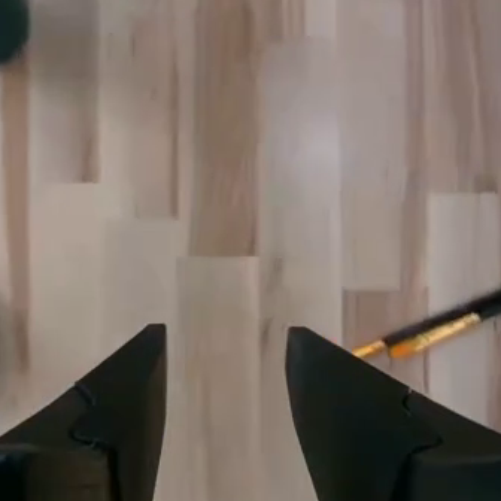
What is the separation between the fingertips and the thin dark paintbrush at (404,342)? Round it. It measures 7 in.
